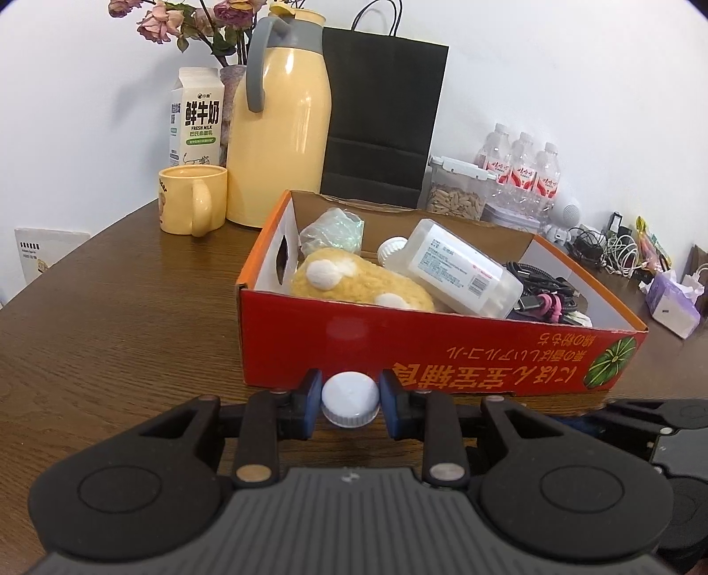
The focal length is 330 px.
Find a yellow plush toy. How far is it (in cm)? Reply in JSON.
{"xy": [330, 274], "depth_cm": 20.7}
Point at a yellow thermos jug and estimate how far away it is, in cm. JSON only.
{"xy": [283, 98], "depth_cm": 34.6}
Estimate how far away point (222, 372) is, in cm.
20.1
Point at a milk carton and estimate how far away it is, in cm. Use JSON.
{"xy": [198, 94], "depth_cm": 39.8}
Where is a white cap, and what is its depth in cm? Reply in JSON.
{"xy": [350, 394], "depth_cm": 13.2}
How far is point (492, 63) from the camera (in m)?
0.506
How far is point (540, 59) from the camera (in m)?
0.485
